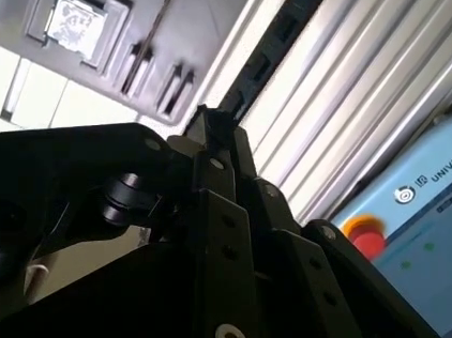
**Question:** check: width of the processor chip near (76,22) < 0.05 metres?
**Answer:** Yes.

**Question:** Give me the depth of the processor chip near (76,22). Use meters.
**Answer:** That's 0.30 metres.

